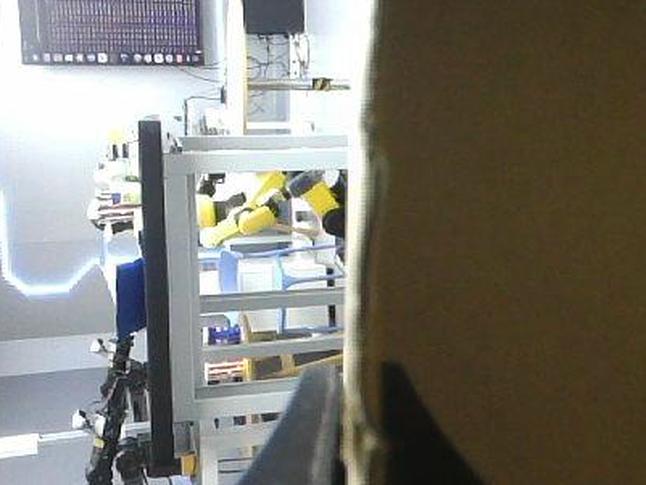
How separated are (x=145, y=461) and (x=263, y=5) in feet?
10.68

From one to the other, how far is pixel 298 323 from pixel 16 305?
2.63m

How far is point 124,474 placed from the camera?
174.1cm

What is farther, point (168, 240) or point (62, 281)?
point (62, 281)

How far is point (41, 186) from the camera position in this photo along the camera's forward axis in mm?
4777

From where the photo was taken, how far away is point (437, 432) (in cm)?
9.4

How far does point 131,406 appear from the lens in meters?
1.78

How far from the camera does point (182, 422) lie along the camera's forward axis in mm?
1754

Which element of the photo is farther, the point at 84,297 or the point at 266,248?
the point at 84,297

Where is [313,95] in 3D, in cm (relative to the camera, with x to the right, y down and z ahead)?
(-5.2, -79.7, 429.0)

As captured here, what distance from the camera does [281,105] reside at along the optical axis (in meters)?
4.46

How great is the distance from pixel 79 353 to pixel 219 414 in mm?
3485

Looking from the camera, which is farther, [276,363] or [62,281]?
[62,281]

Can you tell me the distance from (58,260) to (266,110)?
1.61 metres

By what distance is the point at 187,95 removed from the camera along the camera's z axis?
4.78m

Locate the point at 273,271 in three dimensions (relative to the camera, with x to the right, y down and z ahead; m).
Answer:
(-0.229, 0.133, 3.670)

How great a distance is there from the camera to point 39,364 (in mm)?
4947

